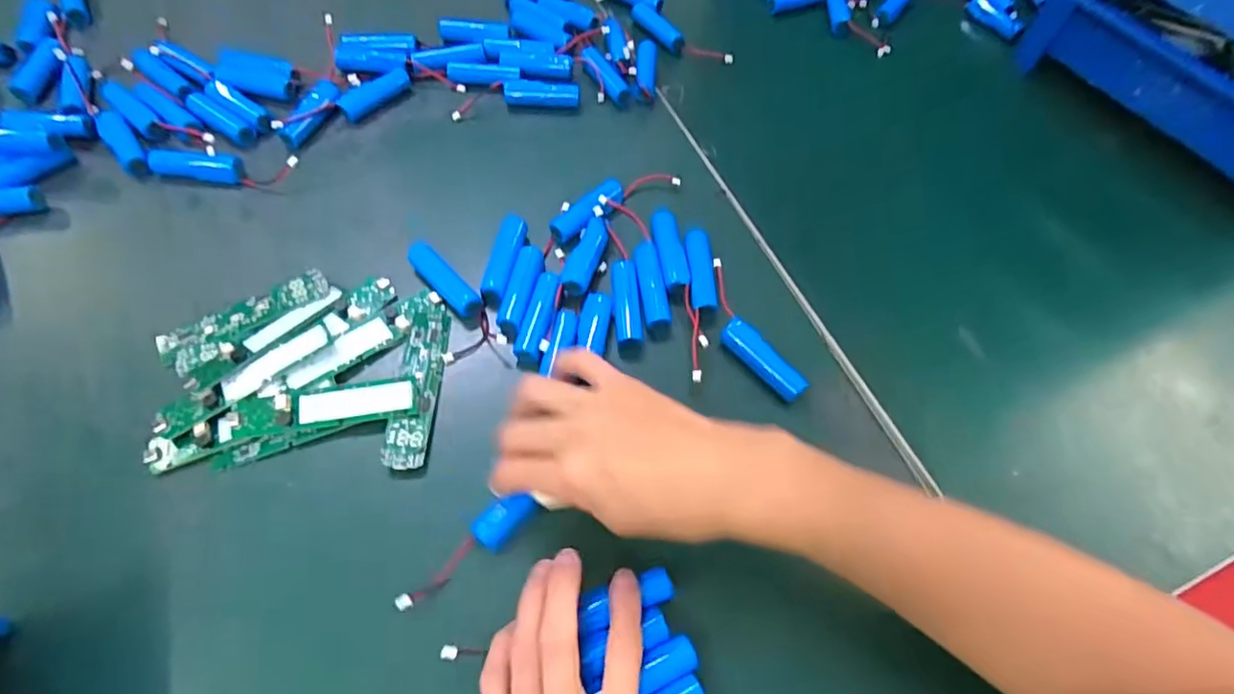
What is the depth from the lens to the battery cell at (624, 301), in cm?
44.6
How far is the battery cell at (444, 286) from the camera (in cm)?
44.3
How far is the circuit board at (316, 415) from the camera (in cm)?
39.2
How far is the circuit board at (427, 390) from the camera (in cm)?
41.0
